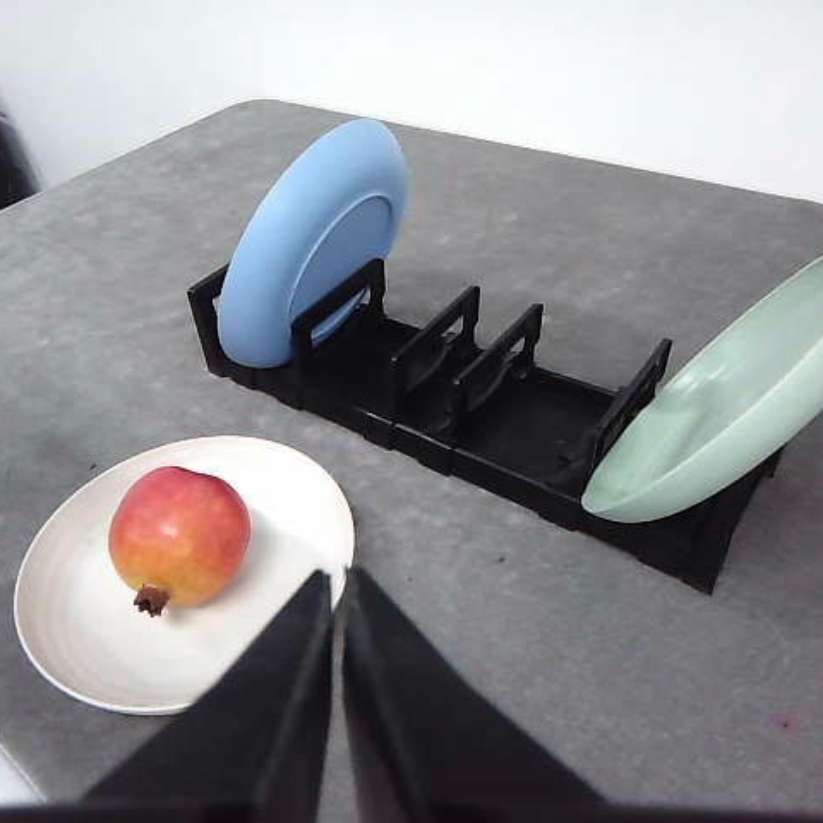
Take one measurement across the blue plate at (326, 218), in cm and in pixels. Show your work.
True size ≈ 18.2 cm
Edge pixels: (220, 336), (398, 145)
Apparent size = sqrt((398 - 220)^2 + (336 - 145)^2) = 261 px
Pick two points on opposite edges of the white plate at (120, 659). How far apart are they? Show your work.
True size ≈ 20.0 cm
Edge pixels: (36, 664), (321, 468)
Apparent size = sqrt((321 - 36)^2 + (664 - 468)^2) = 346 px
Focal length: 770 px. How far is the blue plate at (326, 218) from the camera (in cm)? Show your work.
Depth = focal length * true size / apparent size = 770 * 18.2 / 261 = 53.7 cm
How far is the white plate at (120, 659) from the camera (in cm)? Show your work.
Depth = focal length * true size / apparent size = 770 * 20.0 / 346 = 44.5 cm
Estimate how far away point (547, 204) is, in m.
0.792
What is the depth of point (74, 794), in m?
0.384
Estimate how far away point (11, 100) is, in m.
1.689
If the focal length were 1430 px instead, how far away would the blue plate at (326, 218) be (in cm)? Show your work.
Depth = focal length * true size / apparent size = 1430 * 18.2 / 261 = 99.7 cm
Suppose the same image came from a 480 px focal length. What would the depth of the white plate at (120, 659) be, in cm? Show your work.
Depth = focal length * true size / apparent size = 480 * 20.0 / 346 = 27.7 cm
